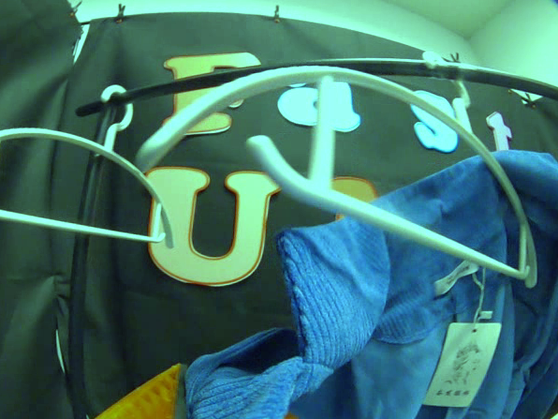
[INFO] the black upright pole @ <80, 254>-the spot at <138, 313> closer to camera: black upright pole @ <80, 254>
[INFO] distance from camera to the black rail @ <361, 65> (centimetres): 23.2
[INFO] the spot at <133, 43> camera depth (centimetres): 73.8
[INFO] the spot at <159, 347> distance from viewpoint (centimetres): 63.4
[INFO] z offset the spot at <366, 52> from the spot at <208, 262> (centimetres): 20.8
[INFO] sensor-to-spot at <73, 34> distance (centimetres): 65.2
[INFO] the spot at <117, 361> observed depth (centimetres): 62.6
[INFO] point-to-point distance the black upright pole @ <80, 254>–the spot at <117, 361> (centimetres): 60.5
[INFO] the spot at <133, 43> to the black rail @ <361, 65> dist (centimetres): 85.5
